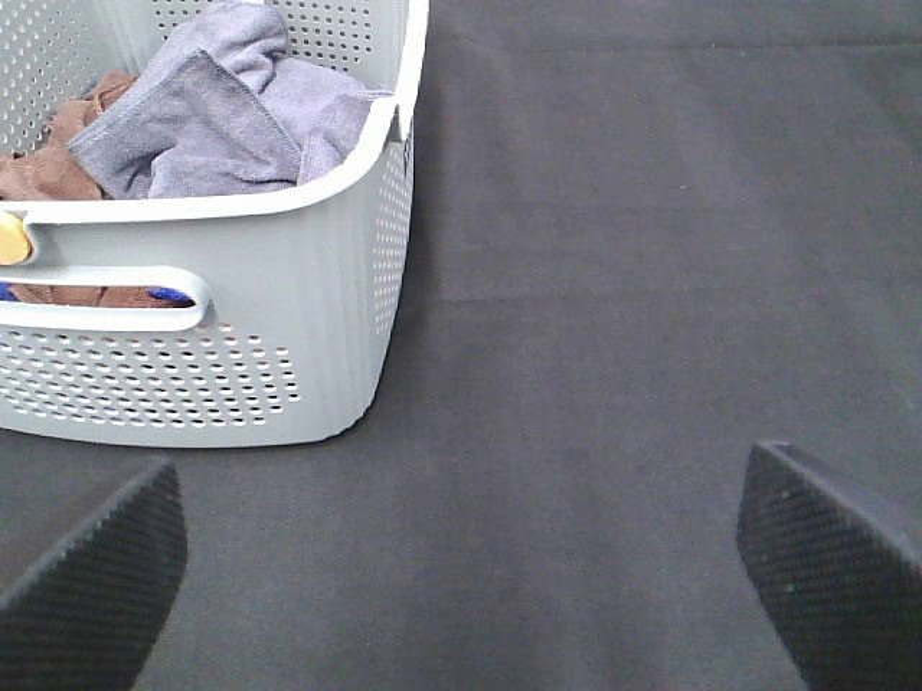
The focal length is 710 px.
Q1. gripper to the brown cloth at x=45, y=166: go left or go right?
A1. left

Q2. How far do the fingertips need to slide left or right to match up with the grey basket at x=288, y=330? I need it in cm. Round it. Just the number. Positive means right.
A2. -7

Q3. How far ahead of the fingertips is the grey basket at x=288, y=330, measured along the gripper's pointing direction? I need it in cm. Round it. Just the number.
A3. 19

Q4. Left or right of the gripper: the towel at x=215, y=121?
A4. left

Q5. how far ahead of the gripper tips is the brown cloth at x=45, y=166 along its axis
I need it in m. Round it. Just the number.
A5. 0.36

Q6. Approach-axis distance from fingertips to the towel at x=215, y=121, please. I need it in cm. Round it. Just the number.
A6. 35

